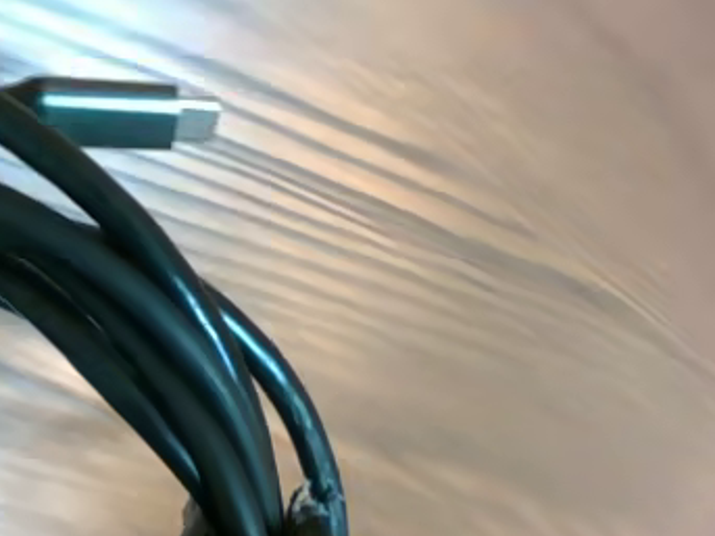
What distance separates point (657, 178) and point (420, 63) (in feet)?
0.562

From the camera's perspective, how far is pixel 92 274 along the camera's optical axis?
8.7 centimetres

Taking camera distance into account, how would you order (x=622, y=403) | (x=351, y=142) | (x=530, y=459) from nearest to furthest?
(x=351, y=142) < (x=530, y=459) < (x=622, y=403)

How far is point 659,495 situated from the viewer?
474 mm

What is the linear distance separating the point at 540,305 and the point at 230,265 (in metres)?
0.170

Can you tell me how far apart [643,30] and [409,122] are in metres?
0.136

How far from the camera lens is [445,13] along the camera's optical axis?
0.253 metres

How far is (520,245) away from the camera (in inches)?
12.34

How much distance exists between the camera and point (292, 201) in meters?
0.234

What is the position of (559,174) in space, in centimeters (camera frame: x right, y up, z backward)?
(8.8, 4.1, -31.5)

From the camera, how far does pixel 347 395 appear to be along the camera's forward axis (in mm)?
274

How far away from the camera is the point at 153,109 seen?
192mm

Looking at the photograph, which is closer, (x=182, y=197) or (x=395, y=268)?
(x=182, y=197)

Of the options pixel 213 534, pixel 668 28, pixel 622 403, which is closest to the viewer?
pixel 213 534

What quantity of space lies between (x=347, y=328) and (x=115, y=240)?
17.9 centimetres

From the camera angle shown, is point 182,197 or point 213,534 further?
point 182,197

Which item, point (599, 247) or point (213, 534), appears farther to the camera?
point (599, 247)

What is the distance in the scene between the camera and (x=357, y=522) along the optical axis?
0.983 feet

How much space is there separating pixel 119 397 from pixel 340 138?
163mm

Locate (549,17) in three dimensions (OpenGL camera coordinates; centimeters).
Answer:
(7.5, 9.9, -28.5)

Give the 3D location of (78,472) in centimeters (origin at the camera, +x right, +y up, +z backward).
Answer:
(-9.2, -6.7, -21.1)

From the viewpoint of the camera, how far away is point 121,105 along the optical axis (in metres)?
0.185

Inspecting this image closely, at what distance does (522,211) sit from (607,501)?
0.227 m
